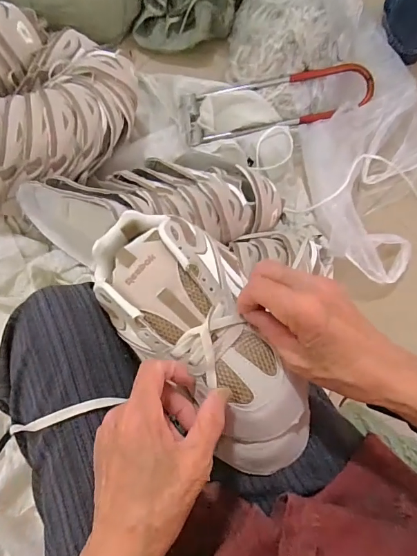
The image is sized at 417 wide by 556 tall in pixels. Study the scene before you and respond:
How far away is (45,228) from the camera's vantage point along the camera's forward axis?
73.3 cm

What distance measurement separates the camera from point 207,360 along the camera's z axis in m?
0.323

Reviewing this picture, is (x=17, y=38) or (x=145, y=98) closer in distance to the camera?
(x=17, y=38)

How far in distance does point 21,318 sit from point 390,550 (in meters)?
0.357

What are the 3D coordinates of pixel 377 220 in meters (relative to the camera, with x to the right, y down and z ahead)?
(0.337, -0.115, 0.790)

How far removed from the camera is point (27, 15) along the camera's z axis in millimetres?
741

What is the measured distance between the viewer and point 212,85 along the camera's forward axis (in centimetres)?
83.1

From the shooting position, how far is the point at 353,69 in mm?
803

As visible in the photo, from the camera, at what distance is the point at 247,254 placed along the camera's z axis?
67.1 centimetres

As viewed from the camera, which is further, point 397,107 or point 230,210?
point 397,107

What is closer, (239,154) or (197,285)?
(197,285)

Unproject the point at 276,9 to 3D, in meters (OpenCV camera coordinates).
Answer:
(0.136, -0.538, 0.792)

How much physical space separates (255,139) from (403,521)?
2.222ft

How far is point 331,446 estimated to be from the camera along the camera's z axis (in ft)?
1.135

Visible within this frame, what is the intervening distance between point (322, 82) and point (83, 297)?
0.691 metres

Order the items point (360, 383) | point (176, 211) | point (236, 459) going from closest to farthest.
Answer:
point (360, 383) < point (236, 459) < point (176, 211)

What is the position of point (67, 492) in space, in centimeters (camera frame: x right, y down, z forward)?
(-11.7, 17.8, 32.9)

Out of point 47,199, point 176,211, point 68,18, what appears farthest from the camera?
point 68,18

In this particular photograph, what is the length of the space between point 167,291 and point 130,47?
776 millimetres

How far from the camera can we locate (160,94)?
0.899m

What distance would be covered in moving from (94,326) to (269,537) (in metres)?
0.224

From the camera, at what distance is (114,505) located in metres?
0.255

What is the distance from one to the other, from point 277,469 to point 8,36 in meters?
0.835
